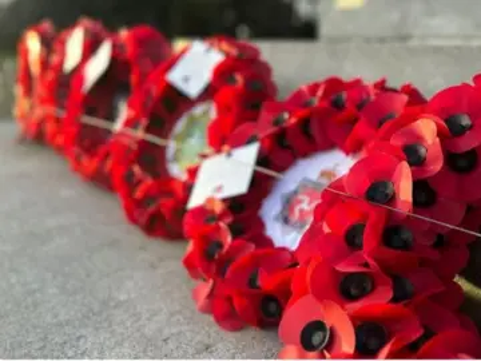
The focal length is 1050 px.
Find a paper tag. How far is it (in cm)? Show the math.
Position in the image: (301, 195)
Opposite edges: (270, 237), (336, 150)
Size in pixels = √((336 − 270)² + (237 − 150)²) = 109 px
Real size ≈ 15.4 cm
Distance from the camera = focal length × real size ÷ size in pixels = 1050 × 15.4 ÷ 109 = 148.3 cm
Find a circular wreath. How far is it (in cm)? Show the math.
Position in the image: (182, 119)
Opposite edges: (126, 213), (249, 44)
Size in pixels = √((249 − 126)² + (213 − 44)²) = 209 px
Real size ≈ 35.1 cm
Distance from the camera = focal length × real size ÷ size in pixels = 1050 × 35.1 ÷ 209 = 176.3 cm
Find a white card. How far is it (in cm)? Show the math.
Position in the image: (225, 175)
Opposite edges: (187, 202), (259, 147)
Size in pixels = √((259 − 187)² + (202 − 147)²) = 91 px
Real size ≈ 13.3 cm
Distance from the camera = focal length × real size ÷ size in pixels = 1050 × 13.3 ÷ 91 = 153.5 cm
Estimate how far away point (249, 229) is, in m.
1.493
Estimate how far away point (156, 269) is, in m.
1.586
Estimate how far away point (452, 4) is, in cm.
198.0
